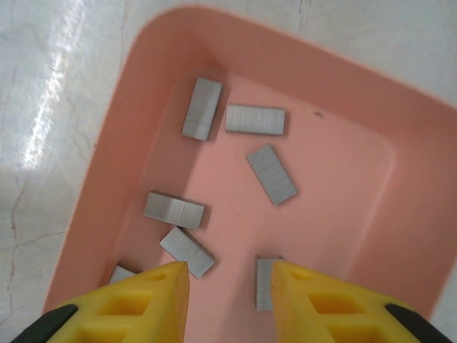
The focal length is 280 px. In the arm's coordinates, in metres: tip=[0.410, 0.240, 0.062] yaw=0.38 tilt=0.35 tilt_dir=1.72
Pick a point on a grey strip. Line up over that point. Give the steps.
Grey strip: pixel (273, 178)
Spot straight below the gripper: (221, 233)
Error right in the picture ~ 0.024 m
Error up in the picture ~ 0.028 m
Picture right, in the arm's axes = (cos(yaw), sin(yaw)) = (cos(0.38), sin(0.38)) = (0.929, 0.371)
Picture up, in the arm's axes = (-sin(yaw), cos(yaw)) = (-0.371, 0.929)
Move = error right * picture right + error up * picture up = 0.024 * (0.929, 0.371) + 0.028 * (-0.371, 0.929) = (0.012, 0.035) m
Target = tip + move = (0.410, 0.240) + (0.012, 0.035) = (0.422, 0.275) m
Length of the move = sqrt(0.012**2 + 0.035**2) = 0.037 m
Lined up to begin with (within 0.02 m)? 0.037 >= 0.02, so no
